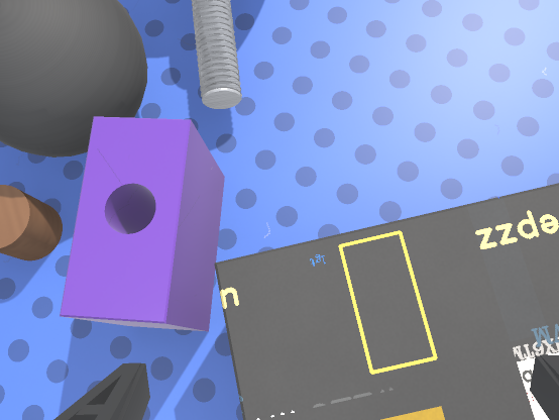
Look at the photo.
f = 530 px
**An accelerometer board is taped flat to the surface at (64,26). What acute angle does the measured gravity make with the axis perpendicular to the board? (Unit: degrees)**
36 deg

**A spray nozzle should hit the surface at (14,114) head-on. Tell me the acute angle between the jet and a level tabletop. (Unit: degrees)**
29 deg

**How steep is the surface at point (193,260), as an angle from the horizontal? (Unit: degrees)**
90 deg

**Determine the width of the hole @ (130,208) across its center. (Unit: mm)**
15 mm

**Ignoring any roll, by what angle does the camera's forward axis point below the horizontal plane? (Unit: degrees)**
74 deg

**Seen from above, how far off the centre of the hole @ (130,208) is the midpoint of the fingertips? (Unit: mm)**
75 mm

